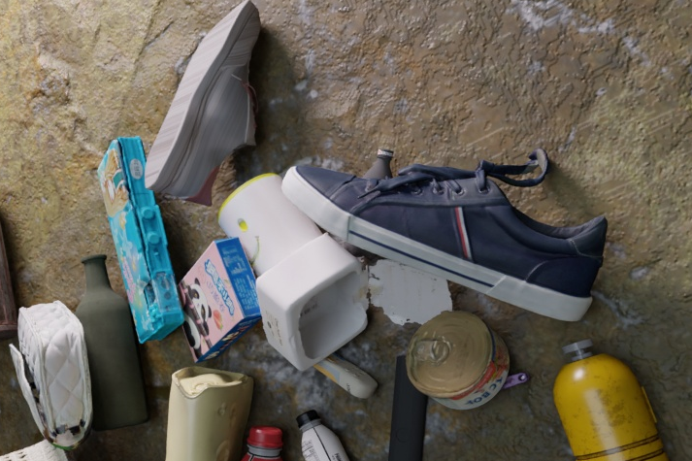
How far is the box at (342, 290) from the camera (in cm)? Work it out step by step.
Opposite edges: (272, 347), (443, 279)
Real size across the view ~ 17.9 cm
Size in the image = sqrt((443 - 272)**2 + (347 - 279)**2) = 184 px
Focal length ~ 890 px
Distance from the camera = focal length * real size / size in the image = 890 * 17.9 / 184 = 86.6 cm
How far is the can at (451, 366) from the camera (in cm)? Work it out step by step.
Opposite edges: (405, 360), (510, 360)
Real size across the view ~ 9.7 cm
Size in the image = 510 - 405 = 105 px
Distance from the camera = focal length * real size / size in the image = 890 * 9.7 / 105 = 82.2 cm
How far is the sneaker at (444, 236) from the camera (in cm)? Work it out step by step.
Opposite edges: (288, 170), (594, 283)
Real size across the view ~ 29.4 cm
Size in the image = sqrt((594 - 288)**2 + (283 - 170)**2) = 326 px
Distance from the camera = focal length * real size / size in the image = 890 * 29.4 / 326 = 80.3 cm
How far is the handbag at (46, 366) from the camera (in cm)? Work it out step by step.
Opposite edges: (41, 303), (66, 450)
Real size across the view ~ 17.4 cm
Size in the image = sqrt((66 - 41)**2 + (450 - 303)**2) = 149 px
Distance from the camera = focal length * real size / size in the image = 890 * 17.4 / 149 = 103.9 cm
